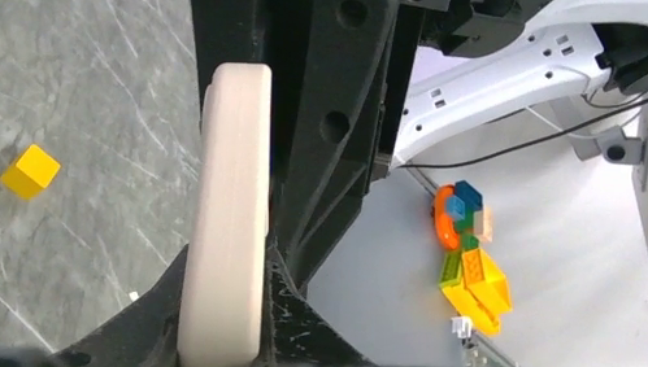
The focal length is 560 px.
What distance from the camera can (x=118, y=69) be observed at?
504 mm

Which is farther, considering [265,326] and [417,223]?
[417,223]

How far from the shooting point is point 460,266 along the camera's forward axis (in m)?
0.938

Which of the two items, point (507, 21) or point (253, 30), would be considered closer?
point (253, 30)

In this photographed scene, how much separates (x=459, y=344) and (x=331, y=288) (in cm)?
33.0

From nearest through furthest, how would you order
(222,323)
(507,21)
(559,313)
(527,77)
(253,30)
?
(222,323), (253,30), (507,21), (527,77), (559,313)

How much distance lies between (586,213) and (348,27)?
54.76 inches

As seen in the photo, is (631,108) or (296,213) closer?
(296,213)

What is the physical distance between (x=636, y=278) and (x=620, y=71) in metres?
1.373

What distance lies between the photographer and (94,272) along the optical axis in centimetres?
39.5

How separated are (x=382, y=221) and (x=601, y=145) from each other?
344 millimetres

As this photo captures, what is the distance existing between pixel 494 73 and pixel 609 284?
1.401 m

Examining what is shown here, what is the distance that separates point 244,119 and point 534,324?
6.340 ft

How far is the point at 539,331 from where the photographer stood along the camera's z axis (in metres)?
1.887

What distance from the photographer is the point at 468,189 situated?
1043 mm

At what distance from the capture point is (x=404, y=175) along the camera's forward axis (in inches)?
38.83

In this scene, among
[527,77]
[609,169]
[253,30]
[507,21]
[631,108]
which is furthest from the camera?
[609,169]

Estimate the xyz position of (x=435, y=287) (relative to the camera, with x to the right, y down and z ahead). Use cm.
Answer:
(17.1, 16.3, 90.2)

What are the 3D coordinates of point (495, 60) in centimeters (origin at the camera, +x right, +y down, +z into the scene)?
(14.0, -10.2, 48.6)

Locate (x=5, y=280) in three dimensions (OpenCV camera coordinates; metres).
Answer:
(-0.205, 0.063, 0.338)

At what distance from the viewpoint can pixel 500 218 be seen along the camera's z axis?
140.9 cm

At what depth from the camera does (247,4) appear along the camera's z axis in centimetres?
15.5

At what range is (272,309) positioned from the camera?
0.098 meters
